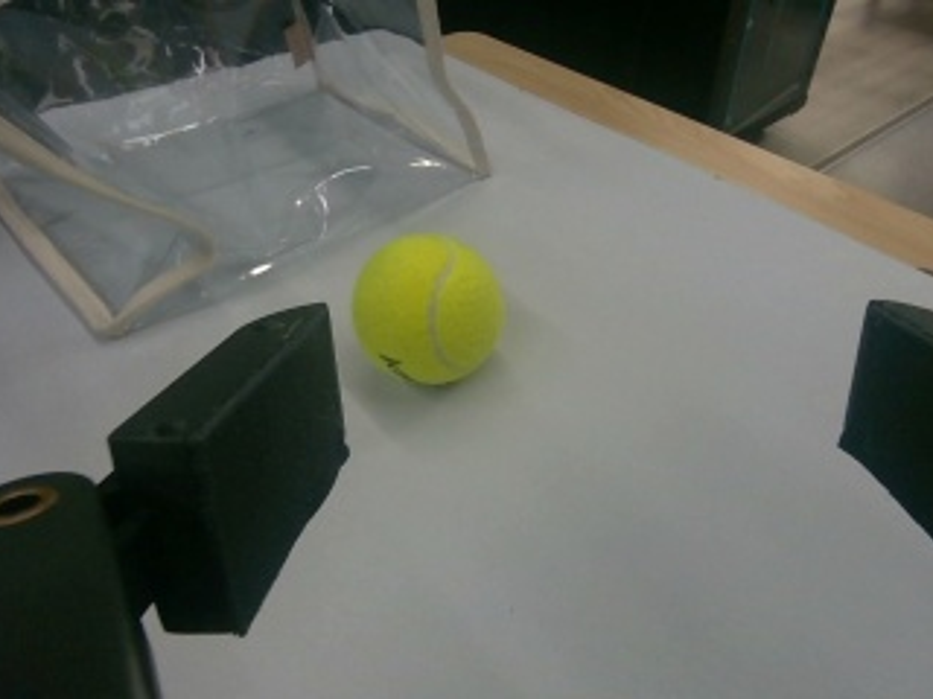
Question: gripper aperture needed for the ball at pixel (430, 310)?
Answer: Approx. 66 mm

